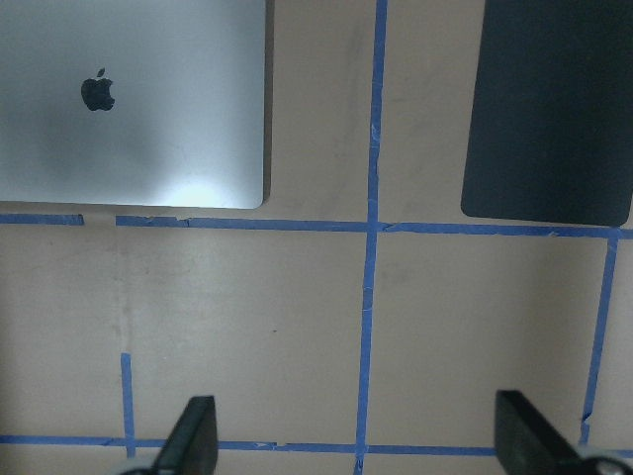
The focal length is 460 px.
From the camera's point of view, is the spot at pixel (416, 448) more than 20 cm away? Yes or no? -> Yes
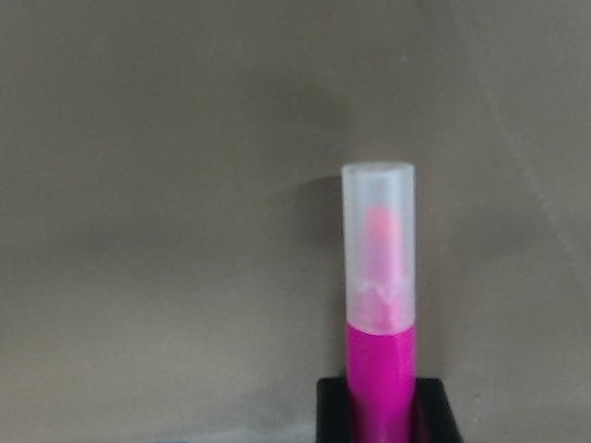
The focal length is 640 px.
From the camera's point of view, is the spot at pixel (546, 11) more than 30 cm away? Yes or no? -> No
